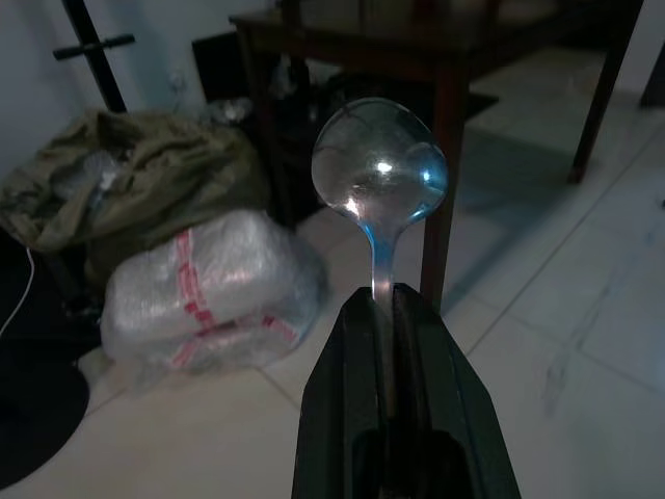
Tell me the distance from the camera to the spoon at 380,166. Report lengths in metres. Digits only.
0.126
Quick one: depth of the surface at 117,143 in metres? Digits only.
1.126
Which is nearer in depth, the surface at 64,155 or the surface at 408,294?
surface at 408,294
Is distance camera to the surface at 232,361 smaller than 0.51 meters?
Nope
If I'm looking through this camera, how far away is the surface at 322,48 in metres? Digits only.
0.862
